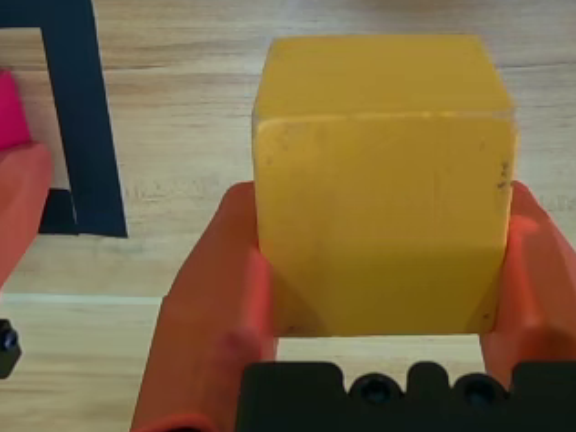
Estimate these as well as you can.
Prompt: For a 0.07m opening, is the small matte yellow cube narrow enough?
Response: yep

Prompt: How far back from the lens is the small matte yellow cube? Reply in plain English.
Response: Depth: 0.107m.

